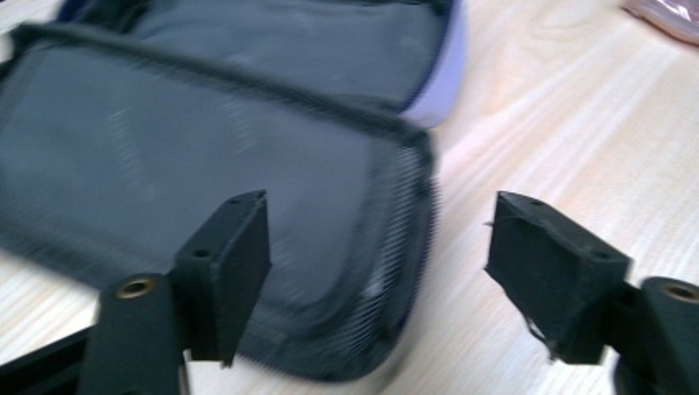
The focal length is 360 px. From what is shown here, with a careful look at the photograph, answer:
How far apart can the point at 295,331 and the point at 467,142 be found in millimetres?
123

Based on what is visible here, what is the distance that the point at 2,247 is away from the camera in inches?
6.45

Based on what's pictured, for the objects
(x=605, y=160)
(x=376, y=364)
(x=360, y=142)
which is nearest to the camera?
(x=376, y=364)

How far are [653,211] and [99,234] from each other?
24.5 centimetres

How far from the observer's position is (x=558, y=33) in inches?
8.78

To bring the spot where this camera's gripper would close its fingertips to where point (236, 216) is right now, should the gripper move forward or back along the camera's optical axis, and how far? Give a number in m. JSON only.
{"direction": "back", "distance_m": 0.029}

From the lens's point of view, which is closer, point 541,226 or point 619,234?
point 541,226

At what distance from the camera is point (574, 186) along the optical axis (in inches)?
6.52

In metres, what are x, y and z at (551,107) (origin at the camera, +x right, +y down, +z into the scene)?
(0.109, -0.049, 0.191)

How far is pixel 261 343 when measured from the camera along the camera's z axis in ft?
0.423

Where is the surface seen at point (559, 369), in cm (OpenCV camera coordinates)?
(7.6, 6.2, 12.8)

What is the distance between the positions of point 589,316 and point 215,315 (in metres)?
0.075

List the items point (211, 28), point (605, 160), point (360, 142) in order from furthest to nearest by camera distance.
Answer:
point (211, 28) > point (605, 160) > point (360, 142)

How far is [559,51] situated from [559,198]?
107mm

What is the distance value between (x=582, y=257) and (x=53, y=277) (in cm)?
19.9

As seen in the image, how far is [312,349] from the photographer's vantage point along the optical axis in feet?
0.416

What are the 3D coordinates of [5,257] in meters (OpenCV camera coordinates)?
(-0.159, 0.028, 0.164)

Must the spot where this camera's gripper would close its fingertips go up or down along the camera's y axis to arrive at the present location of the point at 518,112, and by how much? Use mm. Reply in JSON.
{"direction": "up", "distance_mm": 53}

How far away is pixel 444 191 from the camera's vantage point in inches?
6.64

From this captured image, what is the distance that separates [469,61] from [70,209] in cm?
22.5

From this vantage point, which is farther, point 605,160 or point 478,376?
point 605,160

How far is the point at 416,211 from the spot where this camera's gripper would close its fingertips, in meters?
0.028

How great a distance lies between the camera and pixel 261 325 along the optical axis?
0.428ft

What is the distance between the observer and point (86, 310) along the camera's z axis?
0.149m

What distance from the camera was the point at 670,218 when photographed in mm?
155

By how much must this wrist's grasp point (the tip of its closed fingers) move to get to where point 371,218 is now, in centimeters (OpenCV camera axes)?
(-0.1, 0.0, 2.5)

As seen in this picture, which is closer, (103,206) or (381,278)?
(381,278)
